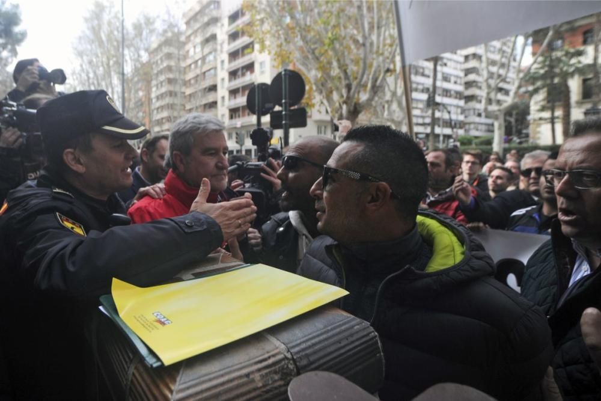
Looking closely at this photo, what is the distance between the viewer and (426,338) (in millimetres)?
1229

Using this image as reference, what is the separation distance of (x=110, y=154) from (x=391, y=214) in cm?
122

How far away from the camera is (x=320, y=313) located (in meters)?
0.76

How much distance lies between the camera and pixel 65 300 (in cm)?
106

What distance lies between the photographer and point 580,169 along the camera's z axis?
5.70ft

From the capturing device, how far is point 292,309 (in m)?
0.73

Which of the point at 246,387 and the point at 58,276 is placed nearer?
the point at 246,387

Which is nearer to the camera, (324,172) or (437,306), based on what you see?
(437,306)

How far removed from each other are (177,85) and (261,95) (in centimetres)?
3746

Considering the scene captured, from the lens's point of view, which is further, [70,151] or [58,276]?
[70,151]

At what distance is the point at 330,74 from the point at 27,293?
51.9 ft

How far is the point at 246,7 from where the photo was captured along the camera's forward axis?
17297mm

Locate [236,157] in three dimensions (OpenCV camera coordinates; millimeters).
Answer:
(-1074, -716, 6484)

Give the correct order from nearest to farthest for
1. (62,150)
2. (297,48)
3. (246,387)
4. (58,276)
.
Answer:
(246,387), (58,276), (62,150), (297,48)

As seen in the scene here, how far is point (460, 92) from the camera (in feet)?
255

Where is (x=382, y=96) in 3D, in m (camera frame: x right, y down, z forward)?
(5.13, -6.51, 24.17)

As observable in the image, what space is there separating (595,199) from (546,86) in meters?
35.5

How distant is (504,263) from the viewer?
2.77m

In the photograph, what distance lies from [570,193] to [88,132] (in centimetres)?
214

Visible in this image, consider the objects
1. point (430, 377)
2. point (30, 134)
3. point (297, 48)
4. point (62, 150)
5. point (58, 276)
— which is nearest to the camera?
point (58, 276)

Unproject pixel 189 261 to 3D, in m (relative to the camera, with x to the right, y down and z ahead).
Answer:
(-0.31, 0.17, 1.09)

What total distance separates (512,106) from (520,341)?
2537 centimetres

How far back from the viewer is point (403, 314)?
1.28m
